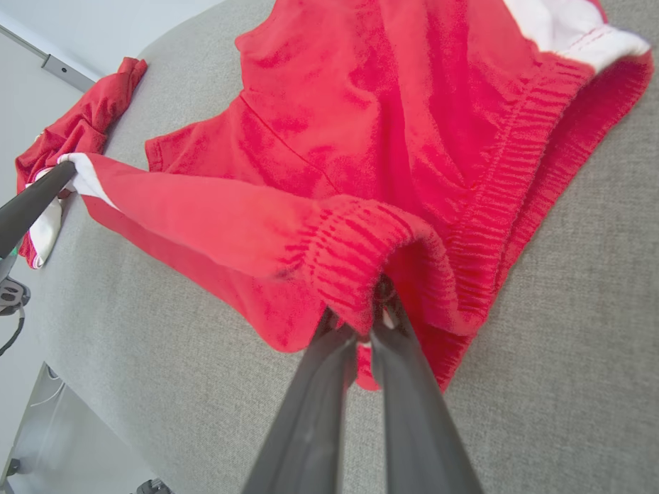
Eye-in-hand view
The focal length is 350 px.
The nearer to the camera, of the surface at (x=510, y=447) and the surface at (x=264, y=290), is the surface at (x=510, y=447).
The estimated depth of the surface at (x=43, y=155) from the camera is 0.464 metres.
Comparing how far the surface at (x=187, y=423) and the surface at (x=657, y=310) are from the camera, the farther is the surface at (x=187, y=423).
